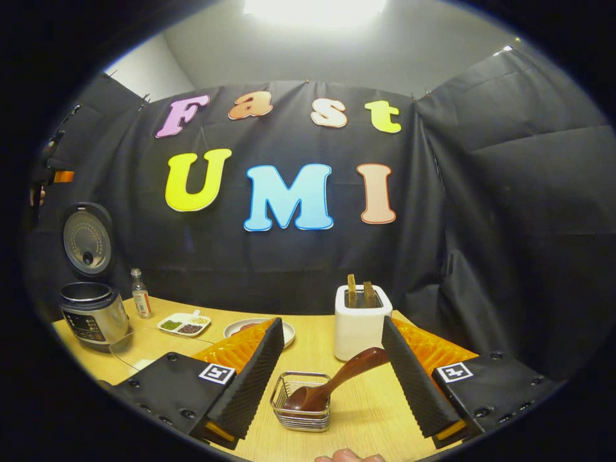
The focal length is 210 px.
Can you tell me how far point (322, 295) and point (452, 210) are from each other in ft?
2.362

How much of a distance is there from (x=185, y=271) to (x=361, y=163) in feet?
3.156

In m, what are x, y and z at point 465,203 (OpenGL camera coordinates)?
(0.651, 0.140, -0.670)

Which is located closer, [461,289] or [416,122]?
[461,289]

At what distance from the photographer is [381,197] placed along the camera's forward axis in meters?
0.865

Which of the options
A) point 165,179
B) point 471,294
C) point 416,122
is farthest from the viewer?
point 416,122

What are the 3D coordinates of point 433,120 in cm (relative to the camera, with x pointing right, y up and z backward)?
(67.4, 72.0, -83.8)

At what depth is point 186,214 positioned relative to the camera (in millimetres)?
780

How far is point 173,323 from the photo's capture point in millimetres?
511

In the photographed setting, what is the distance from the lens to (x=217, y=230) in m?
0.793

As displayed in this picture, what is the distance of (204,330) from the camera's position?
522 millimetres

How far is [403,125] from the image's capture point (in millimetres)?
931

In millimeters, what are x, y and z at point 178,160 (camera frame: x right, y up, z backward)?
(-624, 375, -777)

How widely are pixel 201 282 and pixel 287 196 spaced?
0.553 meters

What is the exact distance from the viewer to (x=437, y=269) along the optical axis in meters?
0.782

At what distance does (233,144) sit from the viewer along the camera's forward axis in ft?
2.691

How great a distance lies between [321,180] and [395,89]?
107.9 cm

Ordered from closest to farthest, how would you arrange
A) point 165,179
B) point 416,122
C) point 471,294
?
1. point 471,294
2. point 165,179
3. point 416,122

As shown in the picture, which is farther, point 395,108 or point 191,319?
point 395,108

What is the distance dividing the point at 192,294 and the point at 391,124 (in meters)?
1.395

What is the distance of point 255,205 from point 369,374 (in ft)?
2.474

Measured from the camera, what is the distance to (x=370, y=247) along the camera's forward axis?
846 millimetres

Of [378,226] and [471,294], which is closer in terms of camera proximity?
[471,294]
